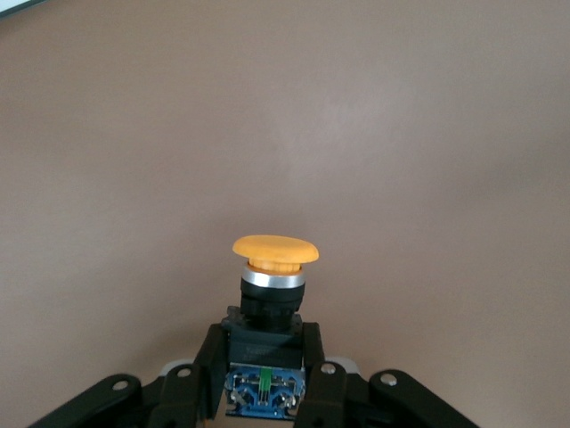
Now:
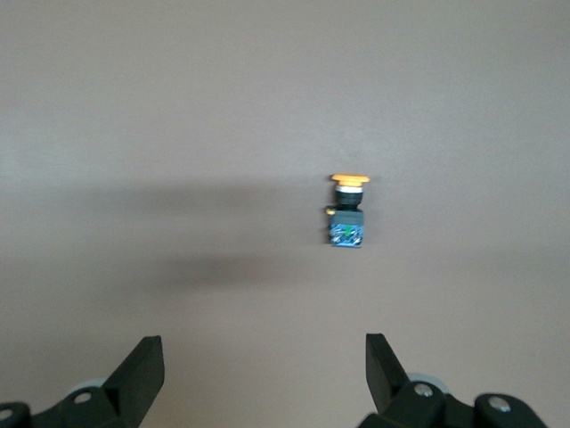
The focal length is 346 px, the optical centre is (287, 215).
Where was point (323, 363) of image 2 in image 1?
[462, 241]
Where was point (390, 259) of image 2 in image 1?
[484, 133]
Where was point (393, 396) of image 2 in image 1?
on the gripper
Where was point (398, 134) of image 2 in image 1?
[453, 30]
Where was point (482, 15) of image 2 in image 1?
out of view
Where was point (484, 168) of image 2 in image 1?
[533, 29]
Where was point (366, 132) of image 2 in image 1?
[427, 39]
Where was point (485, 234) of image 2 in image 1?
[554, 82]
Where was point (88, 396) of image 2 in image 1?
on the gripper
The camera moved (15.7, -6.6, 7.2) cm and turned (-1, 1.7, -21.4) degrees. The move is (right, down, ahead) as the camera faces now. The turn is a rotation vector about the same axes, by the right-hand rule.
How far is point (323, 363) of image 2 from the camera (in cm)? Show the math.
Match in image 1: (462, 241)
Lens distortion: small
With the camera's turn undone = (462, 241) rotated by (1, -1.7, 21.4) degrees = (429, 294)
Disparity in x = 429 − 323 = 106 px
Pixels from centre = 429 − 287 = 142 px
Depth = (focal length × move right − pixels from centre × move ahead) / disparity = (346 × 15.7 − 142 × 7.2) / 106 = (5432.2 − 1022.4) / 106 = 4409.8 / 106 = 41.6 cm
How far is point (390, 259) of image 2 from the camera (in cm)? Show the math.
Match in image 1: (484, 133)
Lens distortion: small
With the camera's turn undone = (484, 133) rotated by (1, -1.7, 21.4) degrees = (488, 203)
Disparity in x = 488 − 390 = 98 px
Pixels from centre = 488 − 287 = 201 px
Depth = (focal length × move right − pixels from centre × move ahead) / disparity = (346 × 15.7 − 201 × 7.2) / 98 = (5432.2 − 1447.2) / 98 = 3985 / 98 = 40.7 cm
